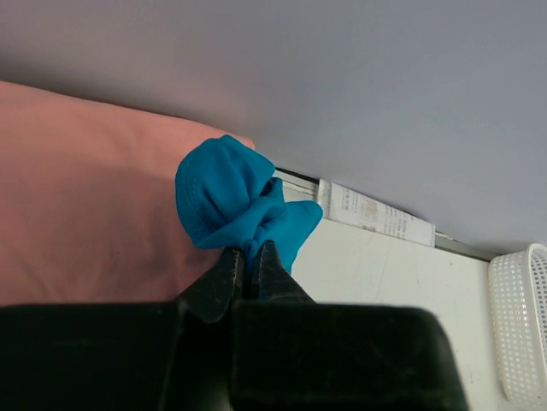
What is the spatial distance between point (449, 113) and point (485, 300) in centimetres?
59.9

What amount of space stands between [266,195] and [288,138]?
8.34 inches

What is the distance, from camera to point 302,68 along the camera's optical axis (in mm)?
231

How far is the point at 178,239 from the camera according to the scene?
27.4cm

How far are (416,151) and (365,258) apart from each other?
0.611ft

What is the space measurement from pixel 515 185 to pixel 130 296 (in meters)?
0.453

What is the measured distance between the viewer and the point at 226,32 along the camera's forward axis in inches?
7.92

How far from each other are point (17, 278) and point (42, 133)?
9.7cm

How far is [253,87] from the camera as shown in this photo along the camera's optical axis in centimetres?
26.0

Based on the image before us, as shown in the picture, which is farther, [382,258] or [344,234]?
[382,258]

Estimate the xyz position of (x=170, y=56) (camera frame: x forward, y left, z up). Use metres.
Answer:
(0.224, 0.065, 0.102)

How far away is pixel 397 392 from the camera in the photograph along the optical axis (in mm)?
30

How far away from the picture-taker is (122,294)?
243 millimetres

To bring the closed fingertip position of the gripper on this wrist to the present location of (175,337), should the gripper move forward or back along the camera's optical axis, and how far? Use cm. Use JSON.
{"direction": "back", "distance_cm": 10.8}

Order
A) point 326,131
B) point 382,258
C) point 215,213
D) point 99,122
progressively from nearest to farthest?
point 215,213
point 99,122
point 326,131
point 382,258

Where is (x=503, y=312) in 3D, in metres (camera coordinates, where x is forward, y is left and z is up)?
(0.689, -0.492, -0.216)

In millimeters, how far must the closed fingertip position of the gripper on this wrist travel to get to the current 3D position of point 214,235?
25

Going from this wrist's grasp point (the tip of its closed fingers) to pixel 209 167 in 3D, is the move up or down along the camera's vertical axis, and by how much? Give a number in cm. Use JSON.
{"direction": "up", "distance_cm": 3.3}

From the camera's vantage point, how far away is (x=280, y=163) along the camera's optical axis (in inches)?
16.47

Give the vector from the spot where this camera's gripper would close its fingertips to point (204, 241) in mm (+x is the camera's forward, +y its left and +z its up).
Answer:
(-18, 19, 4)

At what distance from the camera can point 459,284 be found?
0.648 metres

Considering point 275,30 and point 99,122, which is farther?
point 99,122

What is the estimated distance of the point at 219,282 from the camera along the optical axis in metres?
0.094

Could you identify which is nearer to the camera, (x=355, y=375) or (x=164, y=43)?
(x=355, y=375)

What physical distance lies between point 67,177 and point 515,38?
0.293 m

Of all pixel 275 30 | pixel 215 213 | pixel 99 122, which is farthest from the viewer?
pixel 99 122

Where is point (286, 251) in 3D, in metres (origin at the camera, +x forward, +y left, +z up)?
(0.154, -0.009, -0.019)
